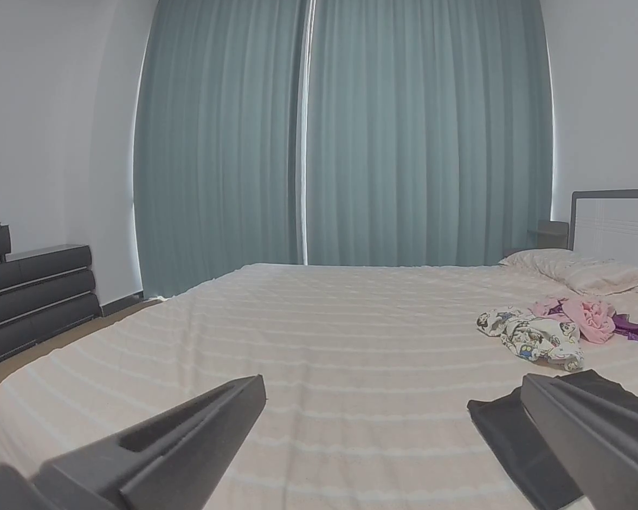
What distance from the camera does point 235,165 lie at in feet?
6.610

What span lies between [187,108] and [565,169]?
2.794 m

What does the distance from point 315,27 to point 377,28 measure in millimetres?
452

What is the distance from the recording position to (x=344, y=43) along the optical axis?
65.95 inches

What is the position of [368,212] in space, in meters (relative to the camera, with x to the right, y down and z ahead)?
(0.327, -0.283, 1.847)

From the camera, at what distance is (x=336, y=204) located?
1.891 meters

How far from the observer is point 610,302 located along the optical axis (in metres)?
0.662

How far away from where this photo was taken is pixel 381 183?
5.874 ft

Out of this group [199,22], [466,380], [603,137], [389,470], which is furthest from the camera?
[199,22]

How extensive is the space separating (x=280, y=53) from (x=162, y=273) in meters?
1.973

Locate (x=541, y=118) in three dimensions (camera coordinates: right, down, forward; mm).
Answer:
(1507, -974, 1422)

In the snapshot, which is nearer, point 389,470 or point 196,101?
point 389,470

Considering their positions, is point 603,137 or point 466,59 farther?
point 466,59

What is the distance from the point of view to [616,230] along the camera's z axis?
2.827 ft

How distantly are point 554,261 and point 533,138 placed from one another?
1061 millimetres

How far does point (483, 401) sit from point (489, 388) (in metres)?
0.076

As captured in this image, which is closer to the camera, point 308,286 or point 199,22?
point 308,286

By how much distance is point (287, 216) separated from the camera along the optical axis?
198.0cm

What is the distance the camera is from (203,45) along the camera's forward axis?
191.6cm

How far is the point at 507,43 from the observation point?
4.526ft

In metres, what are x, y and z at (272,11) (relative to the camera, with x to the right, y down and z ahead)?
(-0.461, -1.820, 1.744)

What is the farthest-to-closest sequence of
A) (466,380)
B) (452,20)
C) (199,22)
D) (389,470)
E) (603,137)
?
(199,22), (452,20), (603,137), (466,380), (389,470)

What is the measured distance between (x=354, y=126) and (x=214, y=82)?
1156 millimetres
